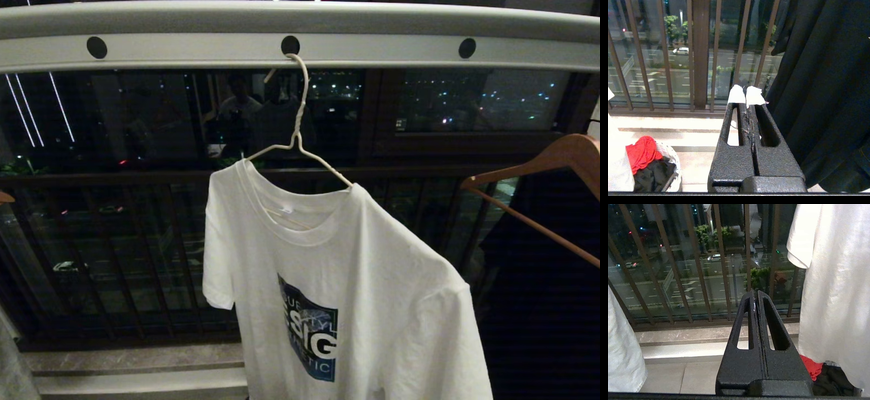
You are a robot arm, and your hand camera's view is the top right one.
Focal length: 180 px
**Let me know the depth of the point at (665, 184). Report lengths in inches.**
roughly 28.0 inches

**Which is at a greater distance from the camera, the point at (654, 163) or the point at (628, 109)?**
the point at (628, 109)

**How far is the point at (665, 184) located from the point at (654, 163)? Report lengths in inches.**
roughly 6.0 inches

